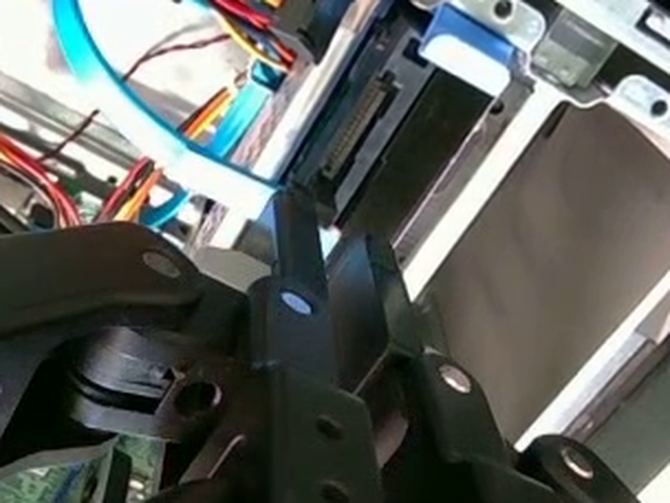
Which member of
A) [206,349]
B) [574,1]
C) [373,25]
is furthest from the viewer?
[373,25]

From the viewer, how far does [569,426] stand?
19.0 cm

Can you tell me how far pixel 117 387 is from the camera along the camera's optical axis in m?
0.107

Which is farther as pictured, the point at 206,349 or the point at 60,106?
the point at 60,106

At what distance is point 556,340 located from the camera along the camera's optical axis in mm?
224

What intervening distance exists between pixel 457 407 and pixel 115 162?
24.7 centimetres

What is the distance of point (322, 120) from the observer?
0.180 metres

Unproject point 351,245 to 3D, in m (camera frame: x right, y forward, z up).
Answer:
(0.003, 0.159, 0.001)

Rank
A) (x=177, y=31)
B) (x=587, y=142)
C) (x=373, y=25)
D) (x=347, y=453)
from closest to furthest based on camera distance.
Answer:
(x=347, y=453), (x=373, y=25), (x=587, y=142), (x=177, y=31)

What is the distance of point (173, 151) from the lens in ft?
0.534

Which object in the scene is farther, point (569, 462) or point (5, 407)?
point (569, 462)

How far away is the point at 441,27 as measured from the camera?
16.1 centimetres

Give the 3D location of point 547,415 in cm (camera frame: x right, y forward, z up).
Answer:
(4.6, 19.1, -3.6)

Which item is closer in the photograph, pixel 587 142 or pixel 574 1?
pixel 574 1

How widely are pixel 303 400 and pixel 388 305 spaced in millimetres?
46

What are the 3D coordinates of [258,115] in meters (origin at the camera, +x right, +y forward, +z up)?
(-0.020, 0.234, 0.036)

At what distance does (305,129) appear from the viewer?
18.1 centimetres

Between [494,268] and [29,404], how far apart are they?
224 mm

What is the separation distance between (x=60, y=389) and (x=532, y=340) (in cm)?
17.1

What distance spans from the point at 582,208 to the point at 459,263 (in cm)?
7.8

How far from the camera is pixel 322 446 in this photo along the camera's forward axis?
0.292 ft

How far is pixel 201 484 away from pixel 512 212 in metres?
0.243

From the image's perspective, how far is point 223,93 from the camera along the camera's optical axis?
25.6 cm
